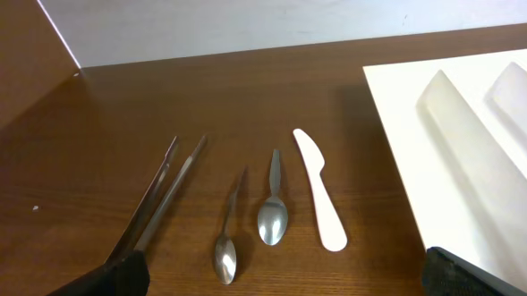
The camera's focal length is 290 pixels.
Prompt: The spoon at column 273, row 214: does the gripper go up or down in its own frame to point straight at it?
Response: down

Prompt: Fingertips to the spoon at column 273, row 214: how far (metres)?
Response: 0.176m

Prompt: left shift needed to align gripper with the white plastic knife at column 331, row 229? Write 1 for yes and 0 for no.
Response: 0

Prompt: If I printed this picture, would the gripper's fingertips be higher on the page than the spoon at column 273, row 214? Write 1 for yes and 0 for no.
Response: 0

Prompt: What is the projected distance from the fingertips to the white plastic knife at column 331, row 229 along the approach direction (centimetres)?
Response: 14.0cm

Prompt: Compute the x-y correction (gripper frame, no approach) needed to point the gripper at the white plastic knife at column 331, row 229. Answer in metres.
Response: 0.041m to the right / 0.099m down

